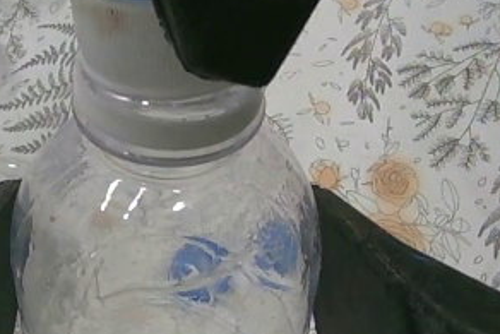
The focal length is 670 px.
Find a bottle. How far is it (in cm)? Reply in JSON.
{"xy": [165, 232], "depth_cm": 10.9}
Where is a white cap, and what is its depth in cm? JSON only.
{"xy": [127, 57], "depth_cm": 9.4}
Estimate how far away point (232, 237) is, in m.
0.111
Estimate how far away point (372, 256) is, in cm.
10.0
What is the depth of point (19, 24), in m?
0.497
